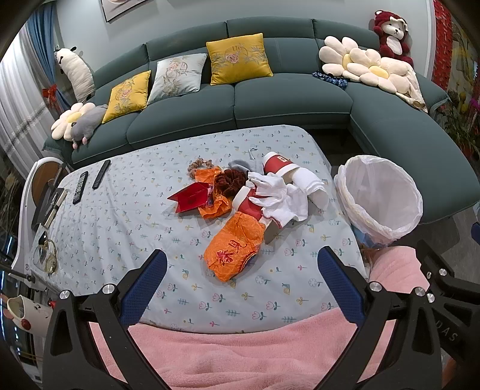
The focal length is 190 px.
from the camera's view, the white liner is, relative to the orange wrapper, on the right.
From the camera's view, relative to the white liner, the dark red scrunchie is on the left.
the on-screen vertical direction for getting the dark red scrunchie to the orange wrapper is down
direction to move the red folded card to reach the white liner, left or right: right
